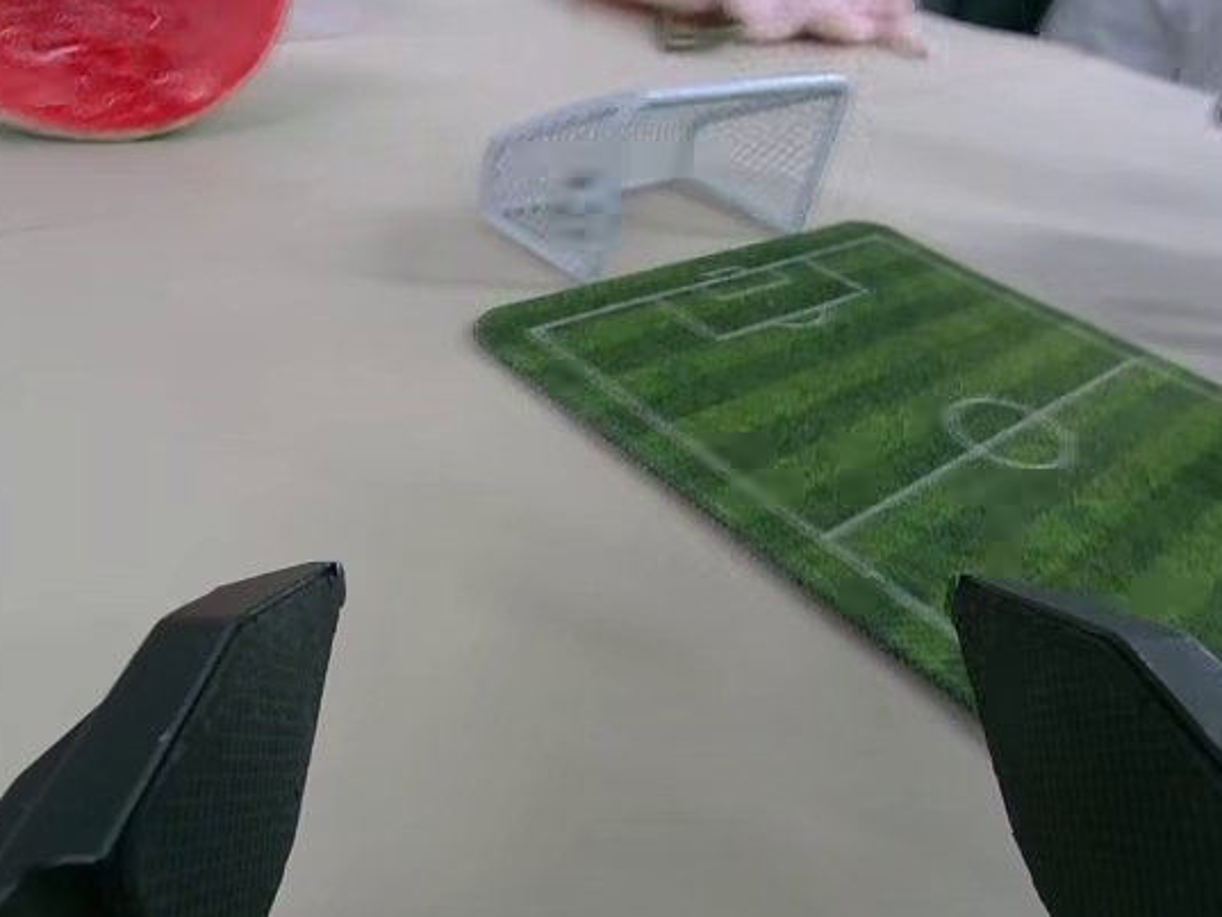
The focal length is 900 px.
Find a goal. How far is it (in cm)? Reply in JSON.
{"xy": [665, 155], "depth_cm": 36.2}
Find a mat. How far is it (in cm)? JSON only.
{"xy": [950, 431], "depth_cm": 23.4}
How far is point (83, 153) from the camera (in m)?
0.31
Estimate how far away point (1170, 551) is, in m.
0.20
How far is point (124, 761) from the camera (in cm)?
6.1
